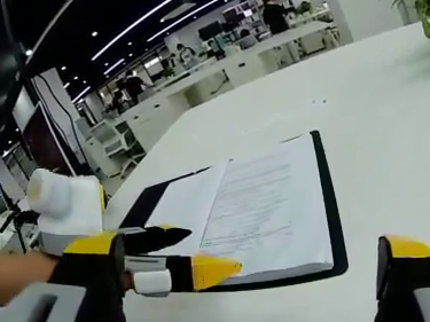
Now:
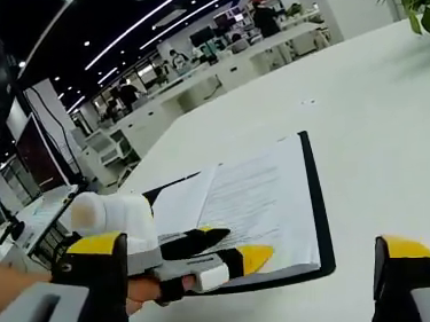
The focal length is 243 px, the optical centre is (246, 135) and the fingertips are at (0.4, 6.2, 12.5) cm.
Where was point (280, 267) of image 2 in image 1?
[291, 265]
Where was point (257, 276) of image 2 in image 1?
[267, 274]
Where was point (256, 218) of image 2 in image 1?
[268, 214]
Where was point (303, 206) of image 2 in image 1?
[315, 205]
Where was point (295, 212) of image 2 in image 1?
[307, 210]
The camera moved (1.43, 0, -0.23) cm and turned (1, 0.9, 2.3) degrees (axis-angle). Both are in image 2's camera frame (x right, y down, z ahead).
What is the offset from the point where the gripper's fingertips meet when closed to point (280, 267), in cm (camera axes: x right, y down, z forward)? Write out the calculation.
Match in image 1: (291, 265)
Lens distortion: too large to triangulate
Depth ≈ 22.8 cm
Right of the camera ≈ 3.6 cm
Down from the camera ≈ 14.0 cm
Offset = (right, down, depth) - fingertips = (3.6, 14.0, 22.8) - (0.4, 6.2, 12.5) = (3.2, 7.8, 10.3) cm
Between the fingers? no
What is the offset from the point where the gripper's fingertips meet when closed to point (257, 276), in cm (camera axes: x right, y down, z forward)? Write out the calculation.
Match in image 1: (267, 274)
Lens distortion: too large to triangulate
Depth ≈ 23.5 cm
Right of the camera ≈ 1.2 cm
Down from the camera ≈ 15.6 cm
Offset = (right, down, depth) - fingertips = (1.2, 15.6, 23.5) - (0.4, 6.2, 12.5) = (0.8, 9.4, 11.0) cm
Between the fingers? no
